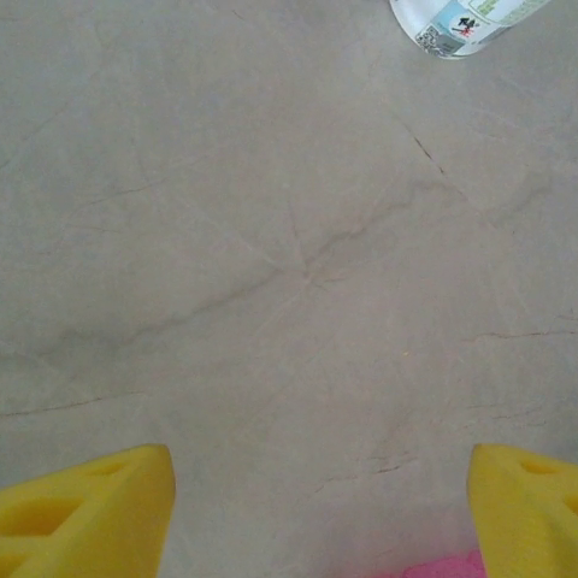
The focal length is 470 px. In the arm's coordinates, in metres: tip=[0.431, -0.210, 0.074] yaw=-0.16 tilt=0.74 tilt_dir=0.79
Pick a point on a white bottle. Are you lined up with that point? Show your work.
White bottle: pixel (453, 29)
Where the gripper would land, going straight down: (238, 430)
Gap right in the image ≈ 0.069 m
Gap up in the image ≈ 0.134 m
Image right, in the arm's axes = (cos(yaw), sin(yaw)) = (cos(-0.16), sin(-0.16)) = (0.987, -0.159)
Image up, in the arm's axes = (-sin(yaw), cos(yaw)) = (0.159, 0.987)
Move = gap right × image right + gap up × image up = 0.069 × (0.987, -0.159) + 0.134 × (0.159, 0.987) = (0.089, 0.121) m
Target = tip + move = (0.431, -0.210) + (0.089, 0.121) = (0.520, -0.089) m
Distance to move = √(0.089² + 0.121²) = 0.150 m
Lined up (within 0.02 m)? 0.150 ≥ 0.02, so no
